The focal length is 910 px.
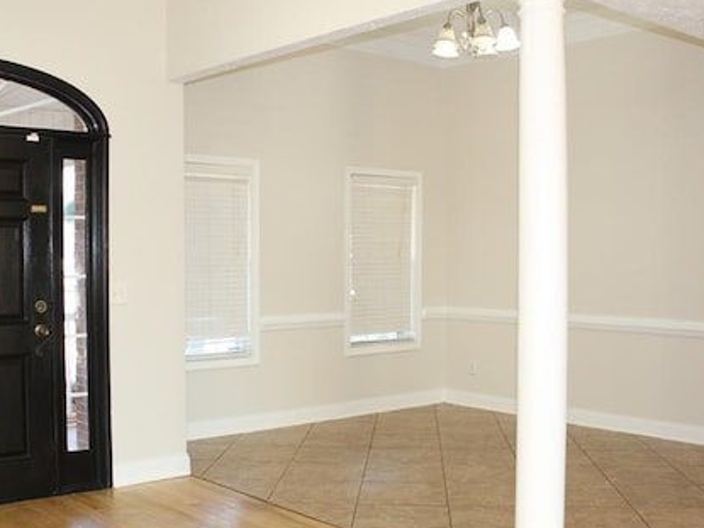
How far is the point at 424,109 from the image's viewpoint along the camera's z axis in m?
7.96

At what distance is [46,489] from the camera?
5.02m

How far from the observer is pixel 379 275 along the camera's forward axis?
771 centimetres

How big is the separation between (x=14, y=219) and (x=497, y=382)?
4.28 metres

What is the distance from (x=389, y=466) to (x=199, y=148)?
2589mm

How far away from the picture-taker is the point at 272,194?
6.93 m

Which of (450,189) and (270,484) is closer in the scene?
(270,484)

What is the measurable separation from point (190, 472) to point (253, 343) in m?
1.46

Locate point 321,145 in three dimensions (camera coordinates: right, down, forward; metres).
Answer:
(-0.24, -0.94, 7.24)

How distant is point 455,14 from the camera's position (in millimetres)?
6148

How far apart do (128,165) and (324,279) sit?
2366 millimetres

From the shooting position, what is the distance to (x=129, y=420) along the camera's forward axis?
5334 mm

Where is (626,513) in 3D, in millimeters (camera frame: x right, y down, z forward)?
(1422, 1290, 4676)

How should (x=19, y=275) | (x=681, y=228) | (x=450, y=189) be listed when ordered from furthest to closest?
(x=450, y=189) > (x=681, y=228) > (x=19, y=275)

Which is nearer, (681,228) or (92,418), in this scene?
(92,418)

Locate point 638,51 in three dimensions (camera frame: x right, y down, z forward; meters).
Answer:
(2.09, -1.55, 6.68)

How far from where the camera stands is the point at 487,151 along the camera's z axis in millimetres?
7728

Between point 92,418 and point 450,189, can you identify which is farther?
point 450,189

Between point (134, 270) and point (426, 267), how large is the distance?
326cm

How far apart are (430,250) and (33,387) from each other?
13.0ft

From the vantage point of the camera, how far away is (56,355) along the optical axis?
199 inches

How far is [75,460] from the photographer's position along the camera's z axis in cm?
513

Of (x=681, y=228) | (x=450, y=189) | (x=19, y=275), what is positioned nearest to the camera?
(x=19, y=275)
